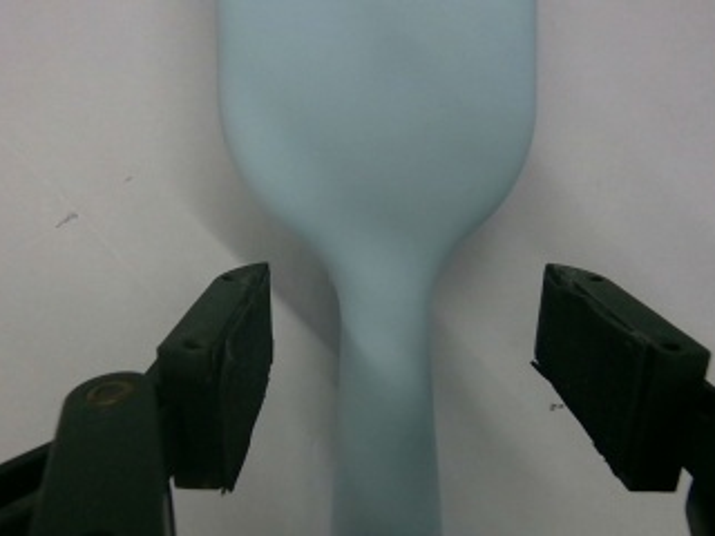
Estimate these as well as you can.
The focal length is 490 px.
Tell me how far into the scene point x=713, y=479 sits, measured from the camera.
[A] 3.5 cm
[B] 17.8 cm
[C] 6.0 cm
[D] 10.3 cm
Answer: C
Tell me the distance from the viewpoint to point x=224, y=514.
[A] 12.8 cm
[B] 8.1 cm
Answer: A
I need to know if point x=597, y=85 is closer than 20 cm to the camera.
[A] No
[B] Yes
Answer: B
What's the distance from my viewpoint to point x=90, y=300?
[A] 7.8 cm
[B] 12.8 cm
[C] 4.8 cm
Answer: B
